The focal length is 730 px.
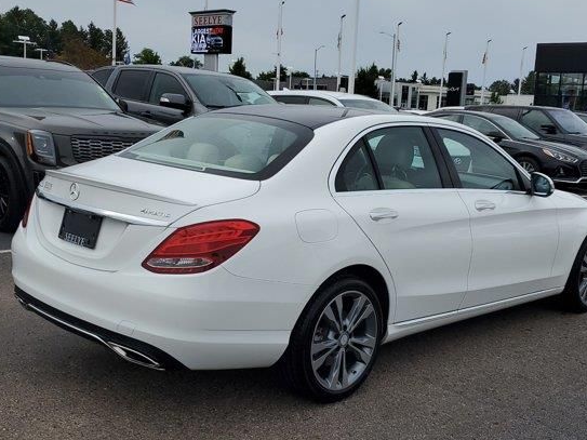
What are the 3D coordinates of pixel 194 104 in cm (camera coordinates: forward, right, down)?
(1061, -144, -167)

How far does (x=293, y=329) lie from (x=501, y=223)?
1963mm

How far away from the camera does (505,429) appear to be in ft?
12.1

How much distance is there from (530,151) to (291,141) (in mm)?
11077

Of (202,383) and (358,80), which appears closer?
(202,383)

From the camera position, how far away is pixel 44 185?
4.09 meters

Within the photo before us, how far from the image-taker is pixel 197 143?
4.32m

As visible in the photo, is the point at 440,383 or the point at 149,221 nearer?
the point at 149,221

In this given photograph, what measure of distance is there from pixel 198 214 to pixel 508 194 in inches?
103

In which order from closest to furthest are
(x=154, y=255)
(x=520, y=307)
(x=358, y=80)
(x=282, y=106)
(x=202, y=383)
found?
1. (x=154, y=255)
2. (x=202, y=383)
3. (x=282, y=106)
4. (x=520, y=307)
5. (x=358, y=80)

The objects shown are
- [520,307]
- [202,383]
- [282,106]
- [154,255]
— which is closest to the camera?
[154,255]

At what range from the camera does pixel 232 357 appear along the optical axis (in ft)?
11.1

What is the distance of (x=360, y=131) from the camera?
165 inches

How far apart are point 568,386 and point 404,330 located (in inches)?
41.3

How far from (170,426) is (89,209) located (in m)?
1.13

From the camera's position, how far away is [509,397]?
13.4 feet

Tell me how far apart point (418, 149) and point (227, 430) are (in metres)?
2.12

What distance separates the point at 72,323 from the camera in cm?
355

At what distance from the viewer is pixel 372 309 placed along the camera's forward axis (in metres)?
3.96

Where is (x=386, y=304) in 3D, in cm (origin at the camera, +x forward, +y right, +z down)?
(408, 52, 47)

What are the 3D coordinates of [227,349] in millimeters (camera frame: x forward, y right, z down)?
(3346, -303, 596)

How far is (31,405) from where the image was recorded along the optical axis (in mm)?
3648
